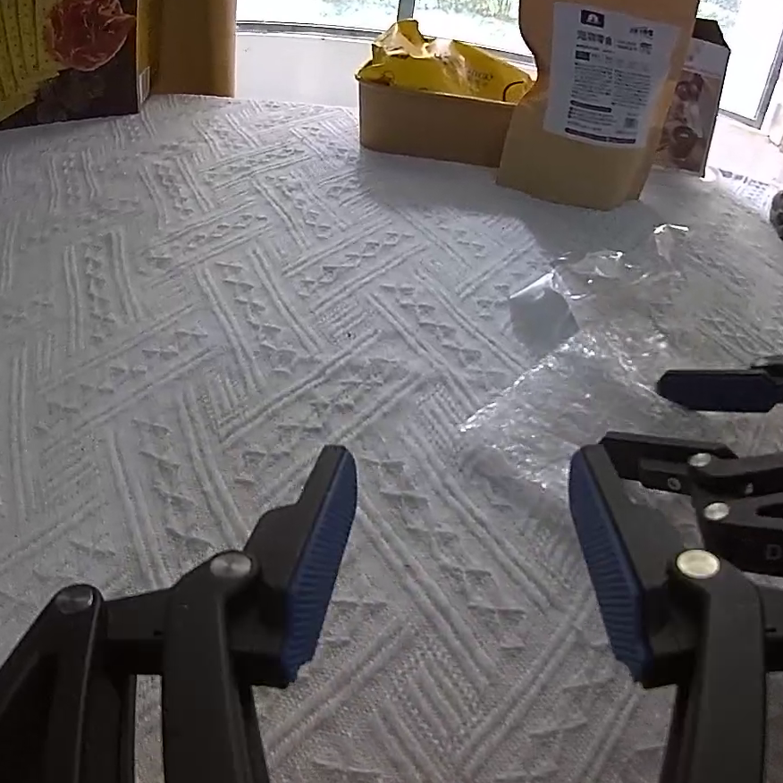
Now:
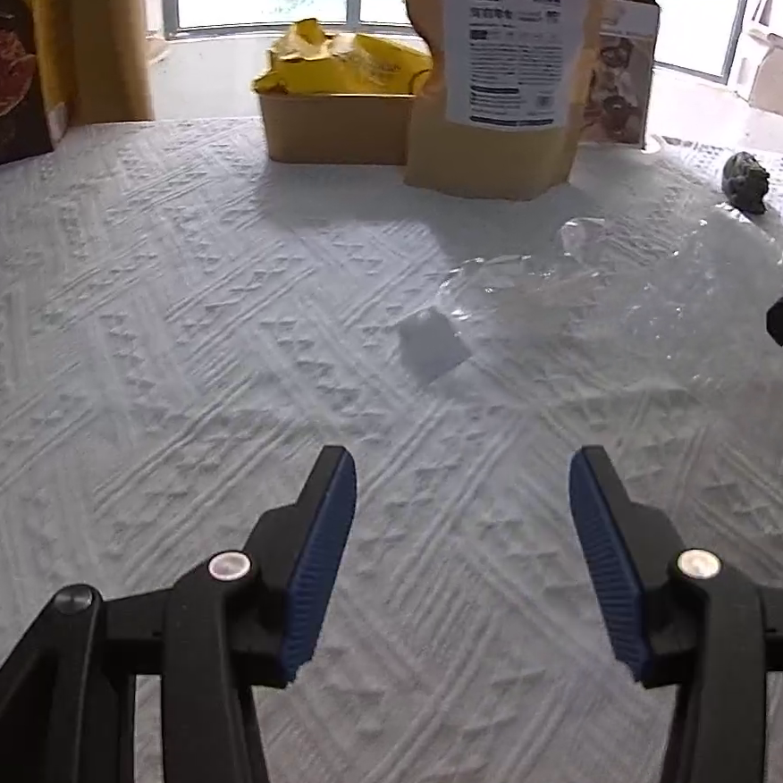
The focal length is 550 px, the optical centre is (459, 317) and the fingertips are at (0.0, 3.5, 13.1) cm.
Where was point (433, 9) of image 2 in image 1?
[544, 27]
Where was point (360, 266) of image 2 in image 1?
[466, 249]
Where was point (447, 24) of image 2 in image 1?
[555, 42]
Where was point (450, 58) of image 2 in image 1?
[556, 73]
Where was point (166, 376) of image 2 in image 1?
[291, 324]
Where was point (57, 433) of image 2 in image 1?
[174, 366]
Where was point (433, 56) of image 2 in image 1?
[538, 70]
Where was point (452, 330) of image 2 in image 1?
[566, 307]
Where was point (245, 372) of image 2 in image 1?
[371, 327]
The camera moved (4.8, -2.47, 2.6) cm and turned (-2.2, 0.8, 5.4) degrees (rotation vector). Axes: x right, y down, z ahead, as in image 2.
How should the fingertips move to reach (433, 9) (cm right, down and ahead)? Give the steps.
In image 1: (544, 27)
Lens distortion: too large to triangulate
Estimated depth ≈ 28.8 cm
Right of the camera ≈ -1.6 cm
Down from the camera ≈ -18.2 cm
From the fingertips = (right, down, depth) − fingertips = (-1.6, -18.2, 28.8) − (0.0, 3.5, 13.1) = (-1.6, -21.7, 15.7) cm
Would closing now pinch that exact spot? no
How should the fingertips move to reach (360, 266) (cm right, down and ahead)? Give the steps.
In image 1: (466, 249)
Lens distortion: small
Corrected for the turn = (466, 249) rotated by (2.2, -0.8, -5.4) degrees = (451, 227)
Parallax in x = 451 − 360 = 91 px
Pixels from centre = 451 − 459 = -8 px
Depth = (focal length × move right − pixels from centre × move ahead) / parallax = (550 × 4.8 − (-8) × 2.6) / 91 = (2640 − (-20.8)) / 91 = 2660.8 / 91 = 29.2 cm
Right of the camera = (x − centre x) × depth / focal length = (360 − 459) × 29.2 / 550 = -5.3 cm
Down from the camera = (y − centre y) × depth / focal length = (266 − 317) × 29.2 / 550 = -2.7 cm
From the fingertips = (right, down, depth) − fingertips = (-5.3, -2.7, 29.2) − (0.0, 3.5, 13.1) = (-5.3, -6.2, 16.1) cm
Would closing now pinch that exact spot? no
